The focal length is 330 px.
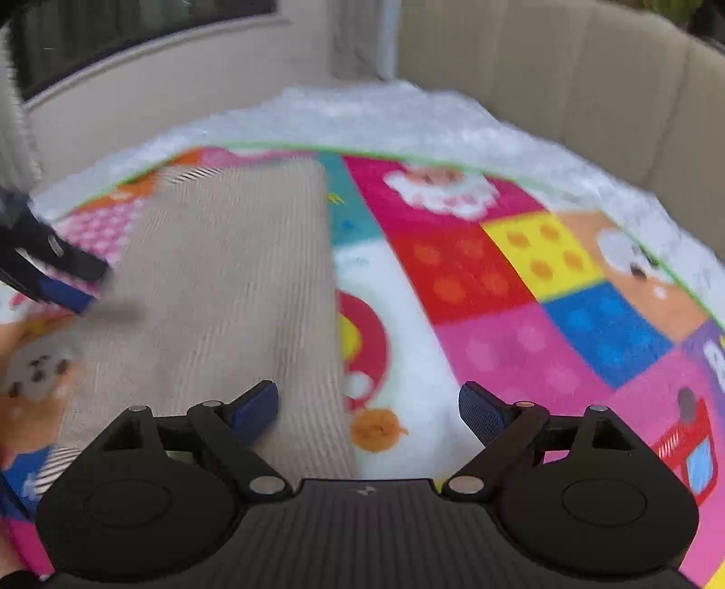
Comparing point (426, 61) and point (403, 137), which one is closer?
point (403, 137)

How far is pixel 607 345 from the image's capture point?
0.676 ft

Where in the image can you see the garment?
(227, 281)

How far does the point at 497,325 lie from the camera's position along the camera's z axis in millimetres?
227

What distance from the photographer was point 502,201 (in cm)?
32.5

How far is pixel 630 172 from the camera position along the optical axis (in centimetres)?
40.7

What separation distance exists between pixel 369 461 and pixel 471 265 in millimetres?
172

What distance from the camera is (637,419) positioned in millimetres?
154

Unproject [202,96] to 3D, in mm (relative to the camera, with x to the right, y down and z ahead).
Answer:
(-736, -958, 1183)

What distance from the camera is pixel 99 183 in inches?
16.60

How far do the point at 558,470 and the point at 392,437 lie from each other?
0.128m

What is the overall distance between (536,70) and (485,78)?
0.135m

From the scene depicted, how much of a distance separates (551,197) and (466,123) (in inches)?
11.18

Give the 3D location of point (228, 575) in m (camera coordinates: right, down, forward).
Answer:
(-0.018, 0.036, 0.032)

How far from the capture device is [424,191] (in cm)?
33.5

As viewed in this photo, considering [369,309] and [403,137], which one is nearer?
[369,309]

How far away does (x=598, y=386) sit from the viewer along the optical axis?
182 mm

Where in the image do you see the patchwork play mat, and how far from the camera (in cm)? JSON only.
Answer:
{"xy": [499, 281], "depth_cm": 25.4}

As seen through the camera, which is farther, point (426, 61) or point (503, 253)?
point (426, 61)

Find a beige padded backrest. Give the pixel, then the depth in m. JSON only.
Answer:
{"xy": [567, 68], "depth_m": 0.412}
